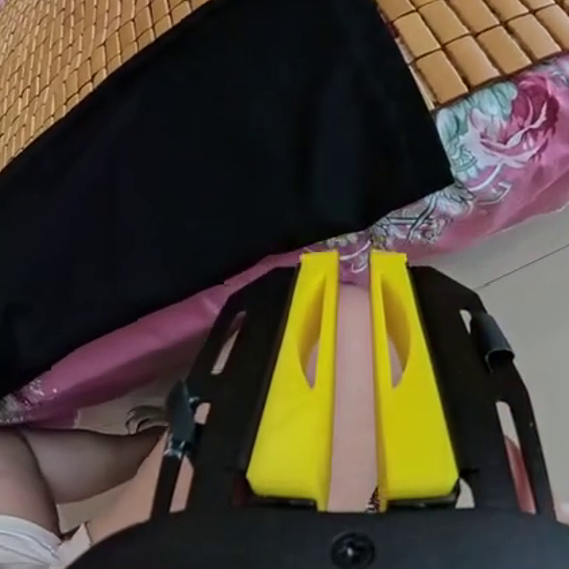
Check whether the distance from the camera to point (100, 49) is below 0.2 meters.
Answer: No.
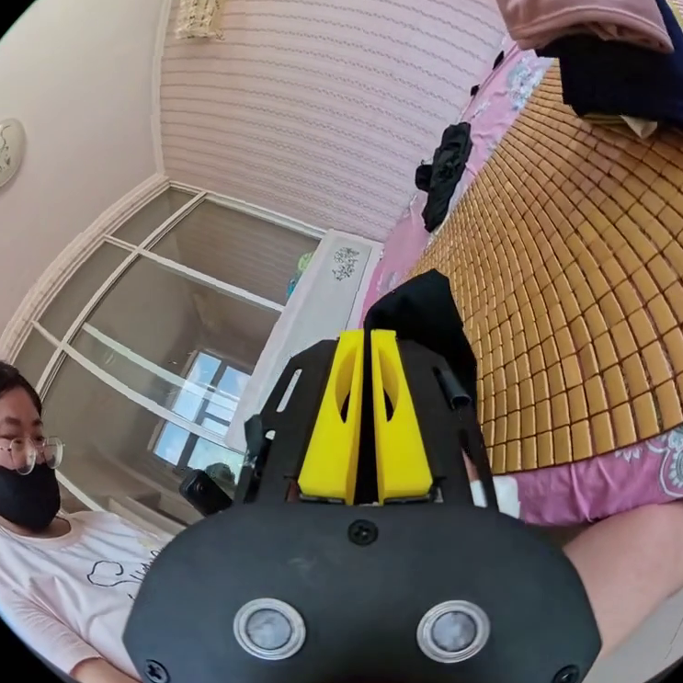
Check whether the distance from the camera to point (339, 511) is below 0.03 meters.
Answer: No.
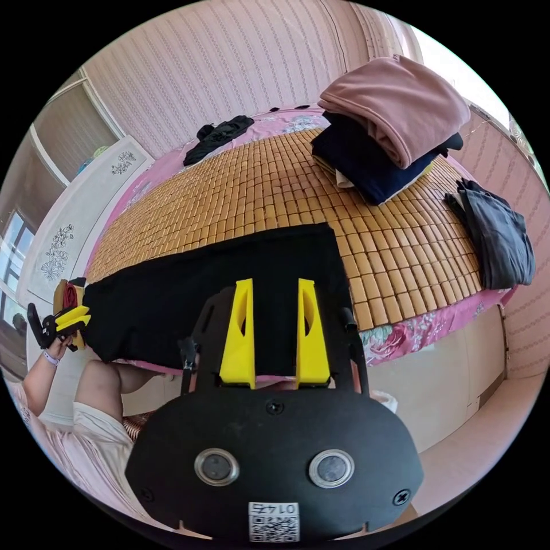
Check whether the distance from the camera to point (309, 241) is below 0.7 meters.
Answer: Yes.
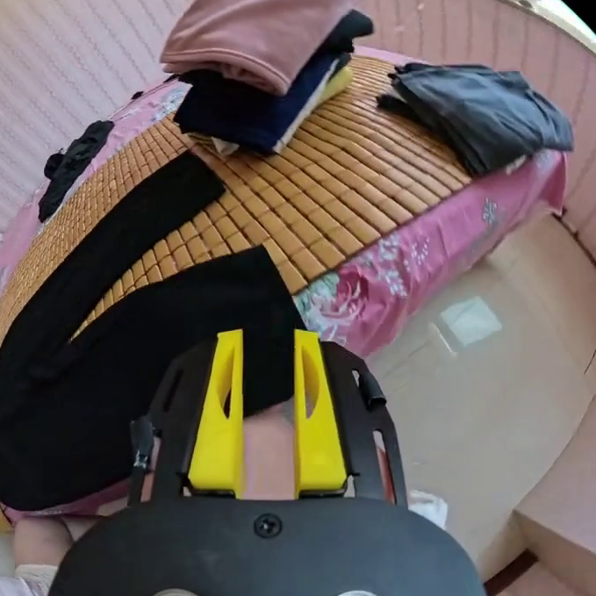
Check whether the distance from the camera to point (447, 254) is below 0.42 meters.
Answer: Yes.
